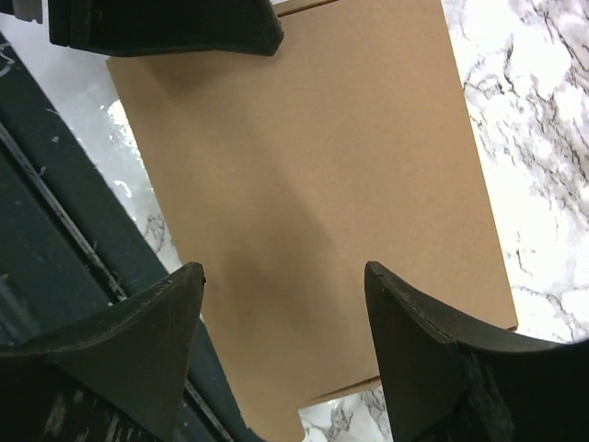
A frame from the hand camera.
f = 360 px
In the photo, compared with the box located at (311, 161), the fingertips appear lower.
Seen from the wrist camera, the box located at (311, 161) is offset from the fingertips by 0.5 inches to the right.
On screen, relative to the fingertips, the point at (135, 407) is lower.
